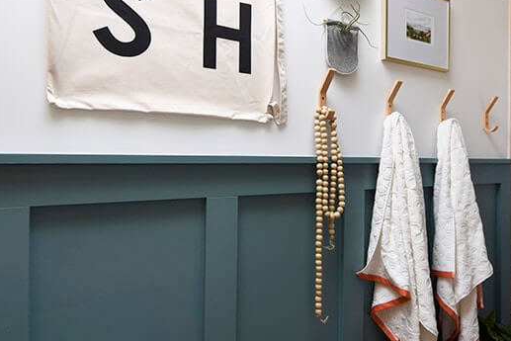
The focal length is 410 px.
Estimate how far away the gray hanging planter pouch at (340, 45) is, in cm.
122.6
